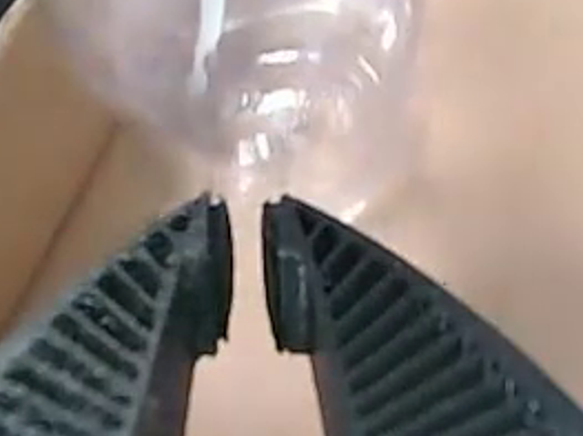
> How much distance lies between the spot at 12,401 and the spot at 539,268, point to point? Use millimeters.
107 millimeters
> How much distance lies between the spot at 116,408 and the spot at 448,209, point to point? Use millimeters.
97 millimeters
> How much distance lies between the spot at 389,392 and the spot at 440,56, point to point? Use millimeters.
101 millimeters
